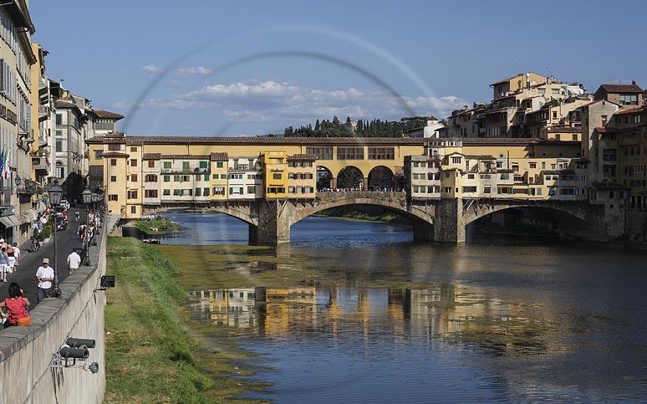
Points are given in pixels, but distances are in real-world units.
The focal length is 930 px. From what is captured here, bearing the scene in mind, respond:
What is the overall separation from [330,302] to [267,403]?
25.1 meters

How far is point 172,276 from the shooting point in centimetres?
6163

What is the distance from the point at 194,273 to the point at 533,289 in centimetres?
2353

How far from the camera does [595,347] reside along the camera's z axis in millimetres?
38408

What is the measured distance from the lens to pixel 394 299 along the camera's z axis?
5389 cm

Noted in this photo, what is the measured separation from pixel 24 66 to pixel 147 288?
25.7 m

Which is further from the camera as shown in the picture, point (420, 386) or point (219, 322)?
point (219, 322)

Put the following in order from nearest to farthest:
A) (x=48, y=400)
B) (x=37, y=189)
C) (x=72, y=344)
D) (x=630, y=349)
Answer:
(x=48, y=400) → (x=72, y=344) → (x=630, y=349) → (x=37, y=189)

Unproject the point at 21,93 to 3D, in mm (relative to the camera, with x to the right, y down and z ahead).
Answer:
(-19455, -6999, 59116)

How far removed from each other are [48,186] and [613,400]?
60.2 feet

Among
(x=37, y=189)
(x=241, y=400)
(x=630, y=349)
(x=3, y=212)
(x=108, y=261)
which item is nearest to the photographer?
(x=241, y=400)

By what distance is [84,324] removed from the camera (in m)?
20.4

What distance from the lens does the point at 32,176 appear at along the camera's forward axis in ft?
229

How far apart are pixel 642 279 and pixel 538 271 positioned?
840cm

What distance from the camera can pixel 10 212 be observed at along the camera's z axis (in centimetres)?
4695

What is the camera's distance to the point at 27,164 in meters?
63.2

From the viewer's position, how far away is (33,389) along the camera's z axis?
1194cm

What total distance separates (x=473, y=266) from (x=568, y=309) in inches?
977

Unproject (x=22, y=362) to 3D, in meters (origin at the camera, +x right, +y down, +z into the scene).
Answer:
(-3.73, 1.99, 11.38)

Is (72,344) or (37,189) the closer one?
(72,344)

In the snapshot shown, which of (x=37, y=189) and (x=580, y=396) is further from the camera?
(x=37, y=189)

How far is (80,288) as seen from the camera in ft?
65.4

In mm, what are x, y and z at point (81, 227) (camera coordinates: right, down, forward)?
(-13376, 1387, 50872)
